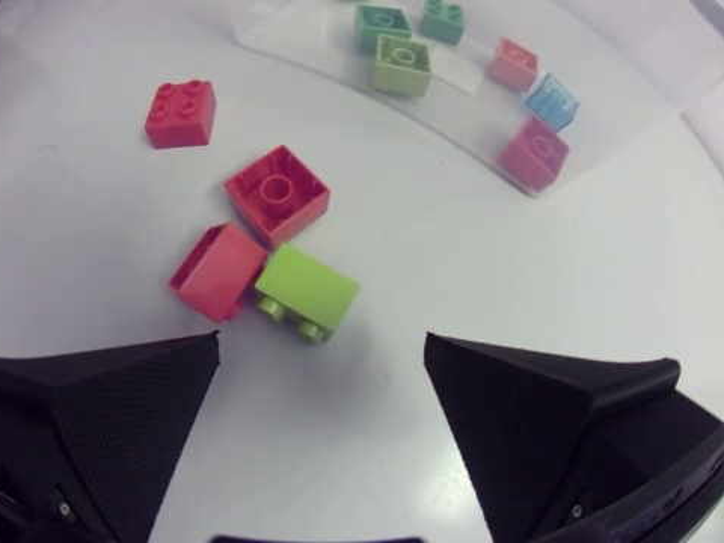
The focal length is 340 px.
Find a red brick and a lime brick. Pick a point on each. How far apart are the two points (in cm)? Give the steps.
Red brick: pixel (276, 192), depth ≈ 14.2 cm
Lime brick: pixel (306, 290), depth ≈ 11.4 cm
Offset in the image plane ≈ 4.1 cm
Depth offset = 14.2 - 11.4 = 2.8 cm
Total distance = √(offset in the image plane² + depth offset²) = √(4.1² + 2.8²) = 5.0 cm
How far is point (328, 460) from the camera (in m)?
0.12
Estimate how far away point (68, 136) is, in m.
0.17
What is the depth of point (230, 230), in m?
0.11
